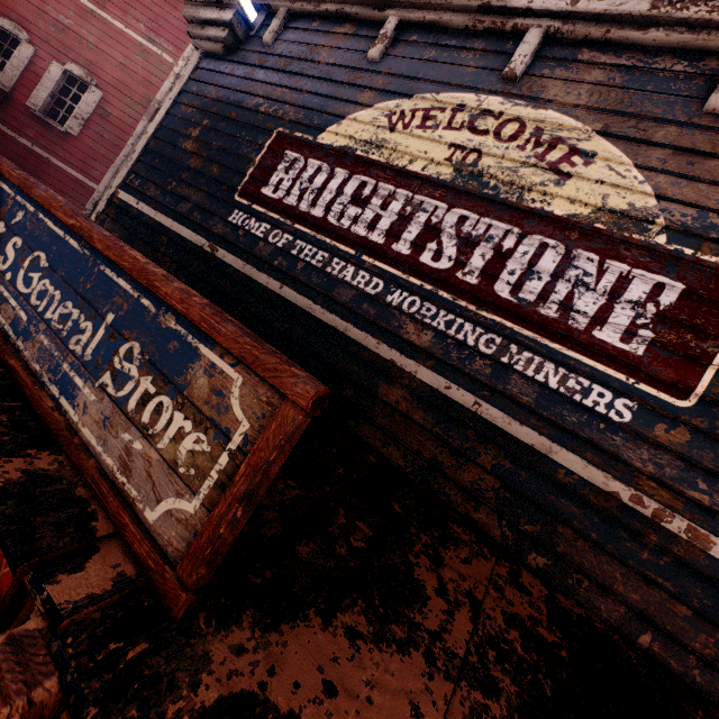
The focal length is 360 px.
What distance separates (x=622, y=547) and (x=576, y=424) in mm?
819

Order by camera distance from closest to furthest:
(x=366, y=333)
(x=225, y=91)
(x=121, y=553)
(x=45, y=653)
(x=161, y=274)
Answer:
(x=45, y=653) → (x=121, y=553) → (x=161, y=274) → (x=366, y=333) → (x=225, y=91)

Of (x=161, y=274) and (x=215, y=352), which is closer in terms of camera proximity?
(x=215, y=352)

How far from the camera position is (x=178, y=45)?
9781 mm

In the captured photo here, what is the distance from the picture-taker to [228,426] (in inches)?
51.4

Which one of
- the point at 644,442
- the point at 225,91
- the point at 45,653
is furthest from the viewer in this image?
the point at 225,91

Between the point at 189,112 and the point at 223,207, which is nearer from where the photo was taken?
the point at 223,207

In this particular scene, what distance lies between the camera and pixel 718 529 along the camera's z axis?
7.27ft

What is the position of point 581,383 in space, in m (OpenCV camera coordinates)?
(1.65, 0.18, 2.68)

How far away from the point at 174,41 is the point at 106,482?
42.7 ft

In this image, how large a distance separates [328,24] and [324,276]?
3652 mm

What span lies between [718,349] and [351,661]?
2.94 metres

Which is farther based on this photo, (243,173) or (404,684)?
(243,173)

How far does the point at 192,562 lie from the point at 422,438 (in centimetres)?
210

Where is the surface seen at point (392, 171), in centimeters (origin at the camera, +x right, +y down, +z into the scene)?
(35, -198, 378)

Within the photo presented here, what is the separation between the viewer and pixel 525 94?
3.40 meters

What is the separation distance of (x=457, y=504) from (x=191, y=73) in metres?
7.14

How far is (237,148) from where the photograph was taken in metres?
4.79

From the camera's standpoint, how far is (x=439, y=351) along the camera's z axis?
312cm

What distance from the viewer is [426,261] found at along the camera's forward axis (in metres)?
3.38

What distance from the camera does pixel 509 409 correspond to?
2812 mm

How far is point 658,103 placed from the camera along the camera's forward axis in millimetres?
2936

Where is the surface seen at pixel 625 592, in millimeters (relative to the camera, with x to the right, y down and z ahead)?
(1698, 1489, 2297)
